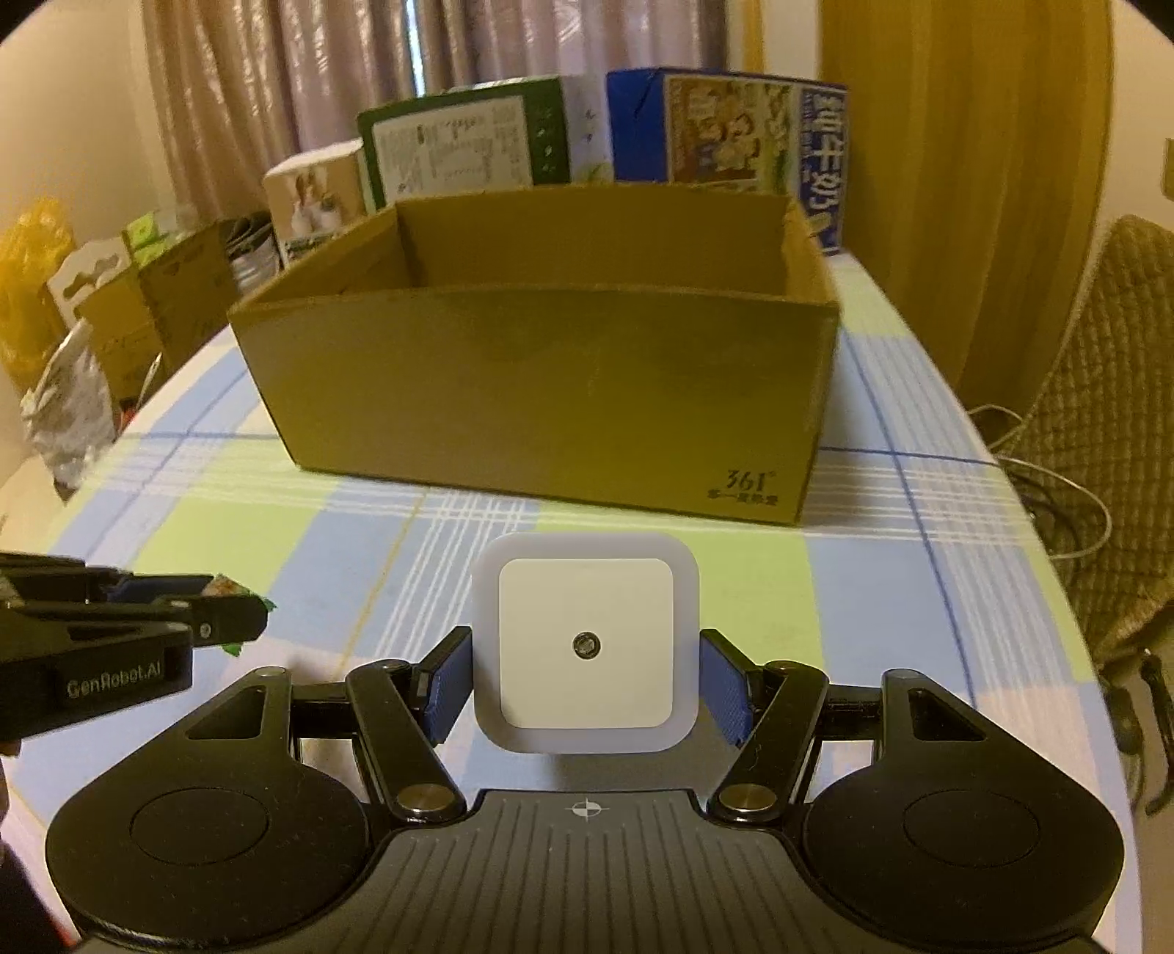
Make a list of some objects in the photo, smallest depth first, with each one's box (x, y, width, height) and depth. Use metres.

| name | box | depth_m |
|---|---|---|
| brown cardboard box | [231, 185, 608, 338] | 0.224 |
| green carton box | [358, 76, 255, 132] | 0.395 |
| blue milk carton box | [606, 68, 243, 185] | 0.426 |
| brown cardboard box | [76, 225, 162, 176] | 0.918 |

